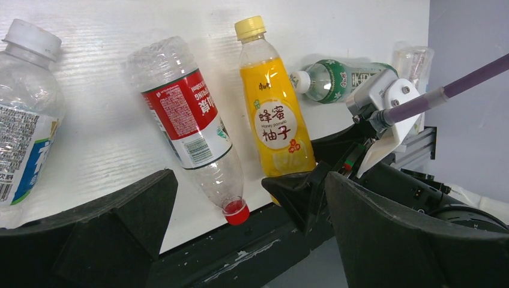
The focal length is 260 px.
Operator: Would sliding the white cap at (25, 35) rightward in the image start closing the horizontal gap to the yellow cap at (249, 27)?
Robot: Yes
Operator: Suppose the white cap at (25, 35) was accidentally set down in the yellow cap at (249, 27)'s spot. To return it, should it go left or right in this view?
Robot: Left
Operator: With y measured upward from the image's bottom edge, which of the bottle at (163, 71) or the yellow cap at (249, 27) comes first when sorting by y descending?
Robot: The yellow cap
